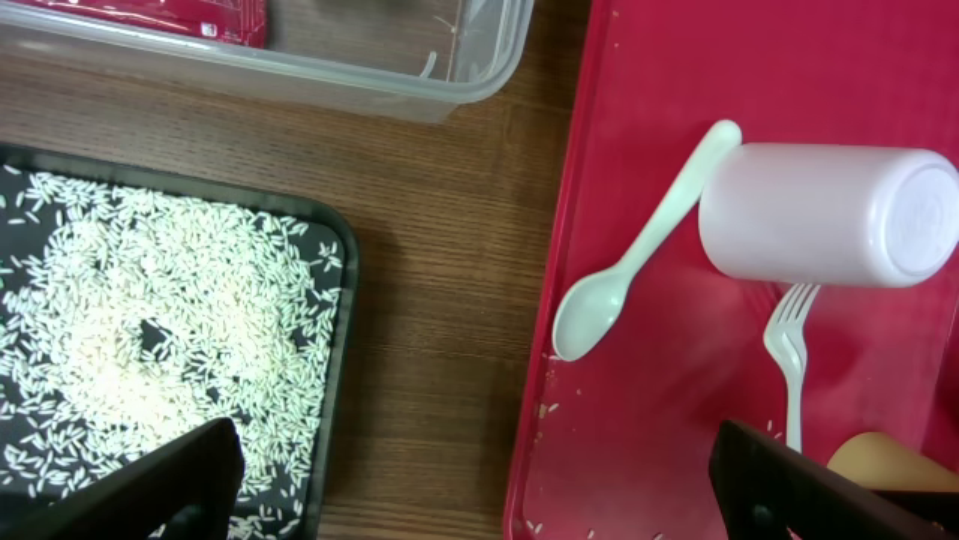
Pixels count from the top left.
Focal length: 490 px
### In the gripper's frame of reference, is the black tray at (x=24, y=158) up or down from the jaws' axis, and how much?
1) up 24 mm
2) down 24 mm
1

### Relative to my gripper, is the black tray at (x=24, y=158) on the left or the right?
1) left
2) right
1

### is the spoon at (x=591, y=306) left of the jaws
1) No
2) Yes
1

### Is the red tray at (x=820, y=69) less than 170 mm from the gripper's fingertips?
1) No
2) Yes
1

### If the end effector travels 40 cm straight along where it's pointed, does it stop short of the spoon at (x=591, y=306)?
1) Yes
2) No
2

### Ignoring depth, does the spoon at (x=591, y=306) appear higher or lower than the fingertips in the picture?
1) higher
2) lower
1

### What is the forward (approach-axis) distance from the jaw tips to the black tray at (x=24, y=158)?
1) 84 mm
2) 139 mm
2

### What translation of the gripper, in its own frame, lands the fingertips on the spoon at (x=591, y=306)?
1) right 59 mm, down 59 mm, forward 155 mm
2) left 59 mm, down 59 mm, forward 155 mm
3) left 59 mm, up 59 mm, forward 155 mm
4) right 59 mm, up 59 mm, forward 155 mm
1

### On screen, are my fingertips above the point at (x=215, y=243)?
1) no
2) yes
1

